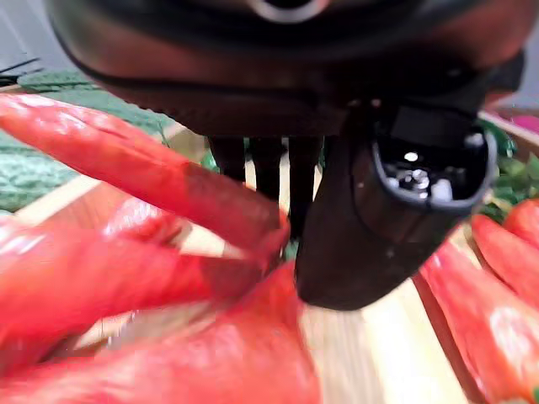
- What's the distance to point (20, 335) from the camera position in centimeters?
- 7.8 cm
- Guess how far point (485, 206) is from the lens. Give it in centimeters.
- 20.5 cm
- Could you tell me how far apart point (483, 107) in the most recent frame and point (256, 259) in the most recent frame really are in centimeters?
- 9.3 cm
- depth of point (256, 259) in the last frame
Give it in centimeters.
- 11.6 cm
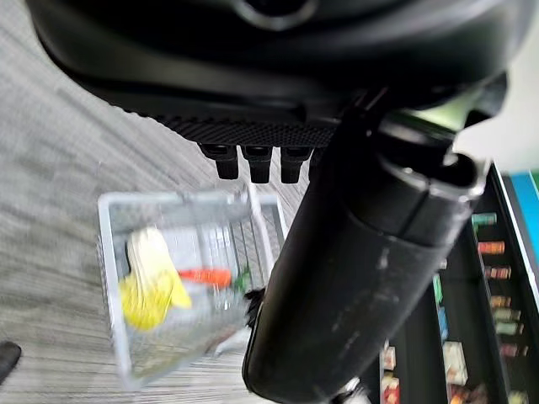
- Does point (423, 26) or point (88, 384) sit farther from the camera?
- point (88, 384)
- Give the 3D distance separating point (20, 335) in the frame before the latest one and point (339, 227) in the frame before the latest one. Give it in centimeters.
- 10.2 cm
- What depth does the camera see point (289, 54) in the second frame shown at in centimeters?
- 4.5 cm
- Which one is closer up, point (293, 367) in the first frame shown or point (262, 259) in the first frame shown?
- point (293, 367) in the first frame shown
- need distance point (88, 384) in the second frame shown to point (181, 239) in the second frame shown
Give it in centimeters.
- 47.4 cm
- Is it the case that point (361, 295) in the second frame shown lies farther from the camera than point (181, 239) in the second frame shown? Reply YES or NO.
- NO
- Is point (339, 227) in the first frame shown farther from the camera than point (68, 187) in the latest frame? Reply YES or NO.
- NO
